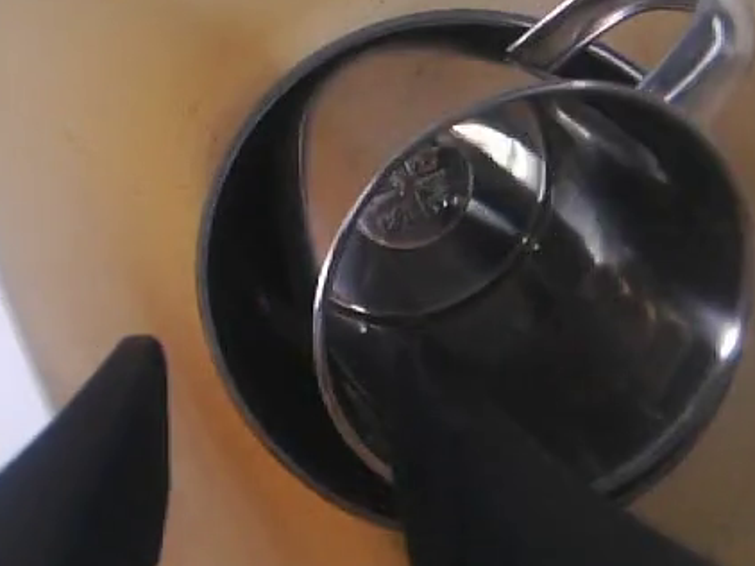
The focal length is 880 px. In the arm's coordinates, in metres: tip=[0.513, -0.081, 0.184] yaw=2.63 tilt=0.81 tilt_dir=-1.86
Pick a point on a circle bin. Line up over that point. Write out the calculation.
Circle bin: pixel (97, 43)
Where the gripper would land: (400, 490)
Error right in the picture ≈ -0.074 m
Error up in the picture ≈ 0.120 m
Picture right, in the arm's axes = (cos(yaw), sin(yaw)) = (cos(2.63), sin(2.63)) = (-0.872, 0.490)
Picture up, in the arm's axes = (-sin(yaw), cos(yaw)) = (-0.490, -0.872)
Move = error right × picture right + error up × picture up = -0.074 × (-0.872, 0.490) + 0.120 × (-0.490, -0.872) = (0.006, -0.141) m
New position = tip + move = (0.513, -0.081) + (0.006, -0.141) = (0.519, -0.222) m
Distance to move = √(0.006² + (-0.141)²) = 0.141 m
Lined up before moving (within 0.02 m)? 0.141 ≥ 0.02, so no
